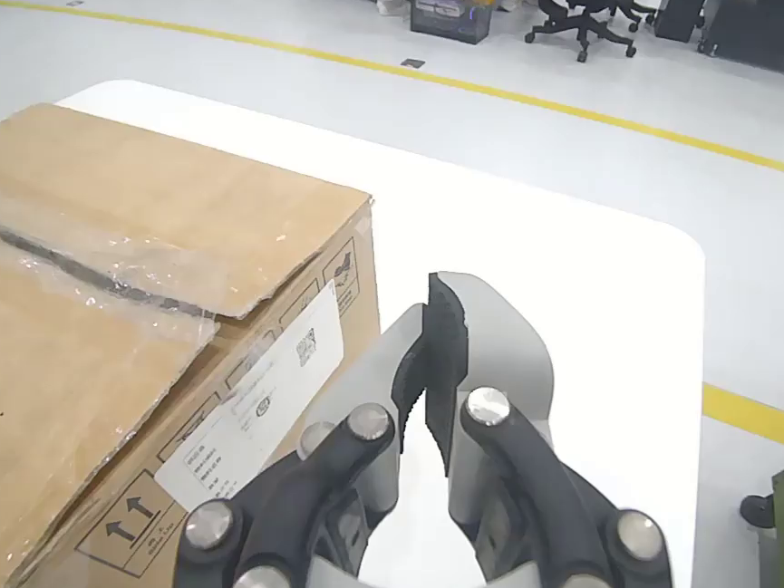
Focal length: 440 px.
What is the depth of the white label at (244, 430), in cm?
23.1
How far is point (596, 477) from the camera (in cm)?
32.2
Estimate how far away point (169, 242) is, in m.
0.228
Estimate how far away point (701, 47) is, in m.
2.894
